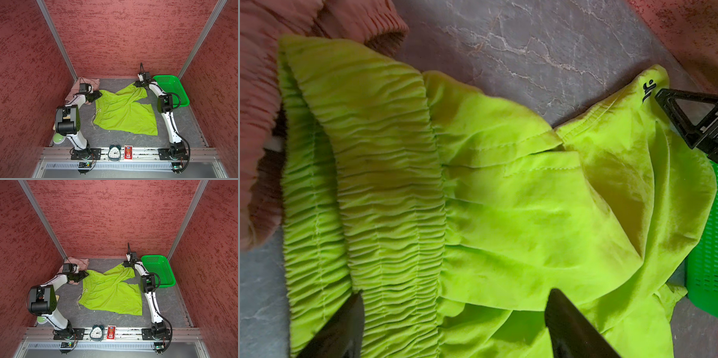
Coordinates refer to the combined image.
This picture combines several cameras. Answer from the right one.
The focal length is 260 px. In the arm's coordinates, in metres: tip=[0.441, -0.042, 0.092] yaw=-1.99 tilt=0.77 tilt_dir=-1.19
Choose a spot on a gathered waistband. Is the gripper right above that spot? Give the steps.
Gathered waistband: at (376, 166)
Spot straight below the gripper: (405, 271)
Gap right in the picture ≈ -0.019 m
Gap up in the picture ≈ 0.047 m
Picture right, in the arm's axes = (cos(yaw), sin(yaw)) = (cos(-1.99), sin(-1.99)) = (-0.407, -0.913)
Picture up, in the arm's axes = (-sin(yaw), cos(yaw)) = (0.913, -0.407)
Move = gap right × picture right + gap up × picture up = -0.019 × (-0.407, -0.913) + 0.047 × (0.913, -0.407) = (0.051, -0.002) m
Target = tip + move = (0.441, -0.042) + (0.051, -0.002) = (0.492, -0.044) m
Length of the move = √(0.051² + (-0.002)²) = 0.051 m
Lined up (within 0.02 m)? 0.051 ≥ 0.02, so no
